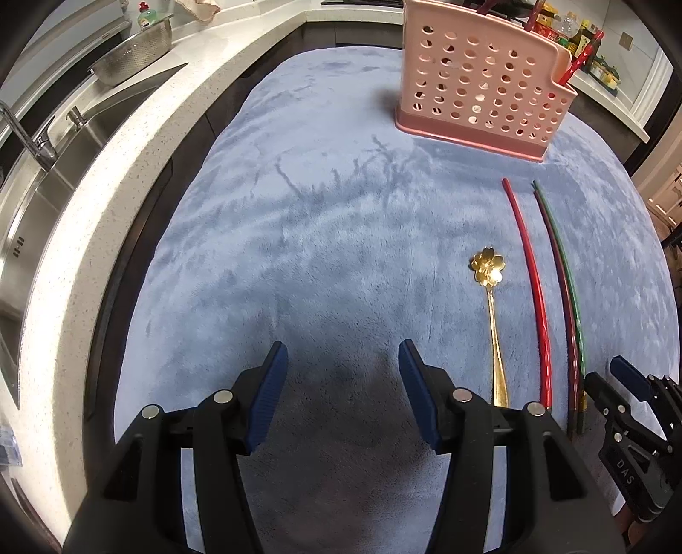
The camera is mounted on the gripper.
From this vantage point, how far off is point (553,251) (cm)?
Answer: 17.4 centimetres.
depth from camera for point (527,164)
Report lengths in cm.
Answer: 21.7 centimetres.
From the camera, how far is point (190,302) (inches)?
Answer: 6.5 inches.
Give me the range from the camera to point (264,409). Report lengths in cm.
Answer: 8.2 centimetres.
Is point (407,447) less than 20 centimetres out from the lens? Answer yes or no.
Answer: Yes.
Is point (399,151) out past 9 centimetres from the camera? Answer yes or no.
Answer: Yes.
